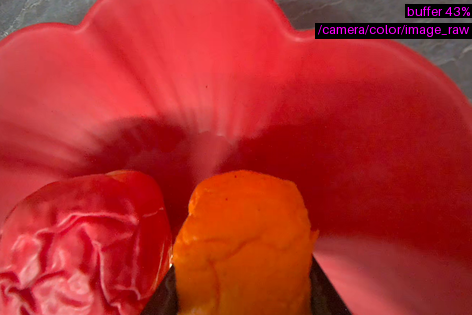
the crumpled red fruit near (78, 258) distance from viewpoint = 8.6 cm
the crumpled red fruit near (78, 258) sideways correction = 5.6 cm to the left
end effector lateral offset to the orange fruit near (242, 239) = 0.2 cm to the right
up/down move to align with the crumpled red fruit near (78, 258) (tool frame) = 1.1 cm up
